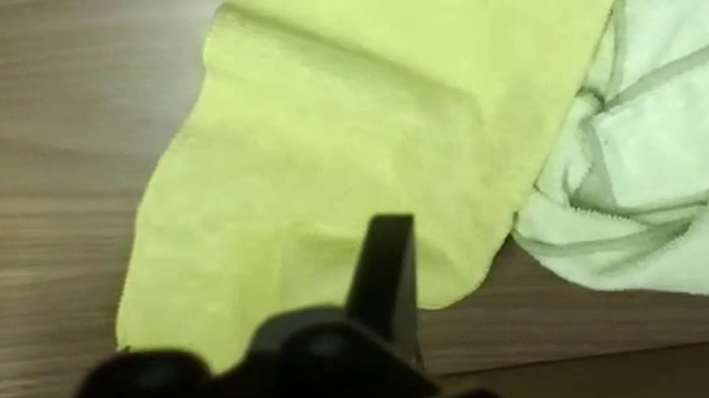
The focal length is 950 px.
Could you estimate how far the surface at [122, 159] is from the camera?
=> ~47.5 cm
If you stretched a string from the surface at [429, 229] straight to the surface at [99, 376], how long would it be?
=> ~32.9 cm
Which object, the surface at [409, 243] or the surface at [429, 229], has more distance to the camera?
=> the surface at [429, 229]
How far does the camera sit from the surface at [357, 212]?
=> ~44.4 cm
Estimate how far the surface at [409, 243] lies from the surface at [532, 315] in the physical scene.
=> ~33.7 cm
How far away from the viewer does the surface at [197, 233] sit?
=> ~46.6 cm
